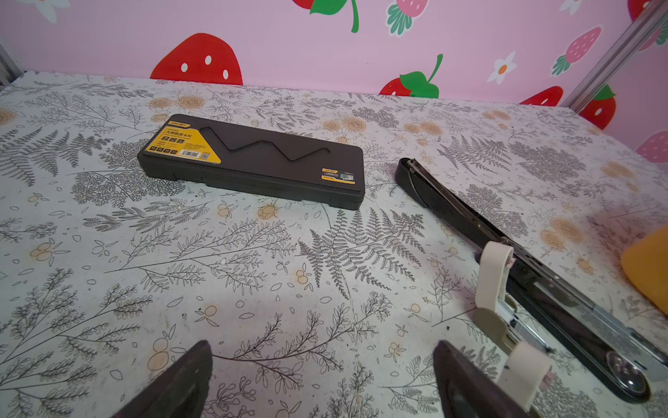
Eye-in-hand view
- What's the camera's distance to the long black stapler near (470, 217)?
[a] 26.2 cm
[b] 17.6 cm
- a
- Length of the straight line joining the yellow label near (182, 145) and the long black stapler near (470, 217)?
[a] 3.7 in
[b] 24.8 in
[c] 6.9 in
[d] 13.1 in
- d
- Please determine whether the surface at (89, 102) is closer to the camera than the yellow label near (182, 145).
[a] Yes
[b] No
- b
